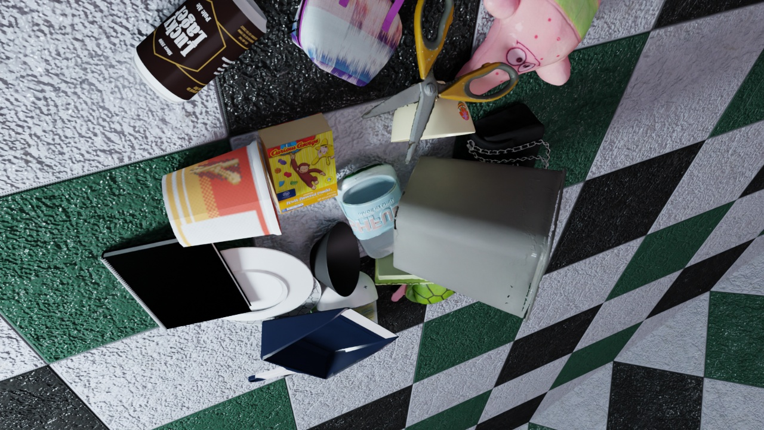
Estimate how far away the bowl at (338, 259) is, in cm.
92.1
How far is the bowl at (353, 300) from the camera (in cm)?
99.4
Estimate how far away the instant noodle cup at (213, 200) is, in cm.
70.0
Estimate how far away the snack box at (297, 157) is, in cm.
76.1
